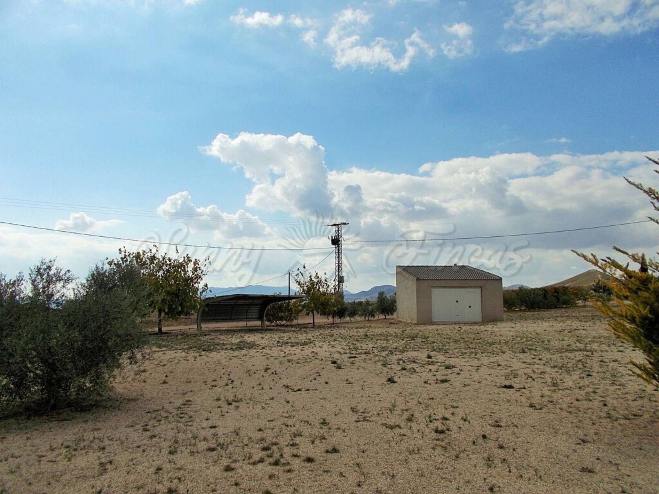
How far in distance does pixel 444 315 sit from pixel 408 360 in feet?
66.3

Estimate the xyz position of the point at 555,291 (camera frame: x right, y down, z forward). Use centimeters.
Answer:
(2162, 428, 4825)

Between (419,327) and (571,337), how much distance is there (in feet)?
33.2

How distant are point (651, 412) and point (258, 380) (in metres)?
7.15

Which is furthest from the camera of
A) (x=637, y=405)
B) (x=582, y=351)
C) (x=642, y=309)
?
(x=582, y=351)

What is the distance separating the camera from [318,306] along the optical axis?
3453 centimetres

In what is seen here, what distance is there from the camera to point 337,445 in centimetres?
620

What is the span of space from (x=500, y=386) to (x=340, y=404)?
3.31 meters

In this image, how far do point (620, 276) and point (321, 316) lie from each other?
33.0 metres

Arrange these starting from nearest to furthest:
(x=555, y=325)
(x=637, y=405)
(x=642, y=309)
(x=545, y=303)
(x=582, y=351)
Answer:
(x=642, y=309) → (x=637, y=405) → (x=582, y=351) → (x=555, y=325) → (x=545, y=303)

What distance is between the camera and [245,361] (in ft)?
45.1

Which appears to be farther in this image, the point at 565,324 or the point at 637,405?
the point at 565,324

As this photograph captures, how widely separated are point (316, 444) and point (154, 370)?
292 inches

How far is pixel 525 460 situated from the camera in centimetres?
561

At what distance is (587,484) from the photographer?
16.2 feet

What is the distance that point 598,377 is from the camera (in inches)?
412

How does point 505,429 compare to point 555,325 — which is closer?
point 505,429

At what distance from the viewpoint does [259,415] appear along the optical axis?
25.5 feet

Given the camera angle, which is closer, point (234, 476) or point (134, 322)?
point (234, 476)

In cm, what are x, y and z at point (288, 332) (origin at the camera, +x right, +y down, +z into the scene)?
(-213, 445, 2627)

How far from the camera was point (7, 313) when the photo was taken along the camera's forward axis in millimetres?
8023

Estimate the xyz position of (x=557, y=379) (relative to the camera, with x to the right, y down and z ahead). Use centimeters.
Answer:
(465, 270, 1028)

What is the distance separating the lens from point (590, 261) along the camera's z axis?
265 inches
